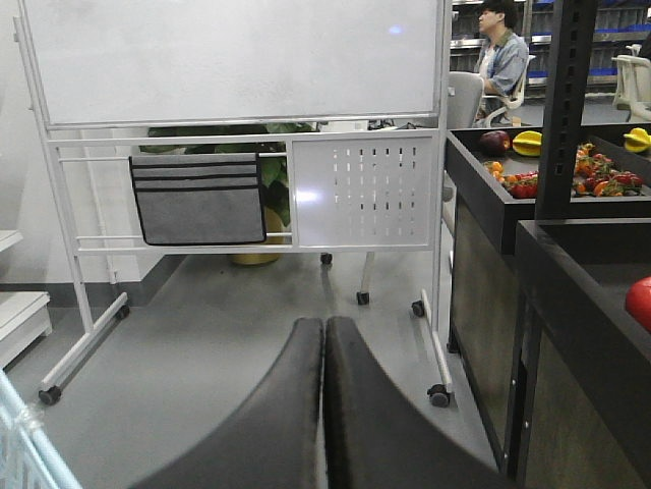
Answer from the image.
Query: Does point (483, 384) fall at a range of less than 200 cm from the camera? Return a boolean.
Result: True
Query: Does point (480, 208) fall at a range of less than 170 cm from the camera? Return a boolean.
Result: True
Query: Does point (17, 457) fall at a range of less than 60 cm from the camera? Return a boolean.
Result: True
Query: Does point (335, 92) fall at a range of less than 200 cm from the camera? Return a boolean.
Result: True
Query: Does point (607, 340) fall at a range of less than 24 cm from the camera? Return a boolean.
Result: False
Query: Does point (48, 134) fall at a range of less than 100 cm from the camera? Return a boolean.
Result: False
